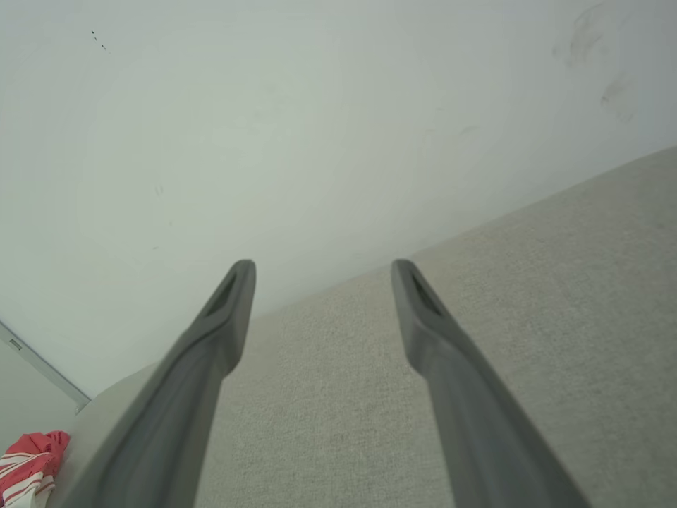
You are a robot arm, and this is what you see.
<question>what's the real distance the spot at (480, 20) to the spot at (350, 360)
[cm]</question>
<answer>50.1</answer>
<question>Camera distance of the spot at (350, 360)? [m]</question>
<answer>0.338</answer>
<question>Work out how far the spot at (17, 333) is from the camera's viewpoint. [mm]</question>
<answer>905</answer>
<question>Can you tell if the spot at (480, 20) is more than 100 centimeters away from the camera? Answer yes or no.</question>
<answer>no</answer>
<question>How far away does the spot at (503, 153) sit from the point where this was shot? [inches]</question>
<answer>22.5</answer>
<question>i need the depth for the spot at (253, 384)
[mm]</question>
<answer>385</answer>
